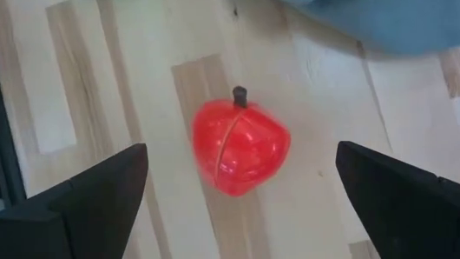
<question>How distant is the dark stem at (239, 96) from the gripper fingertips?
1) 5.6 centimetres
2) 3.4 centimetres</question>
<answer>1</answer>
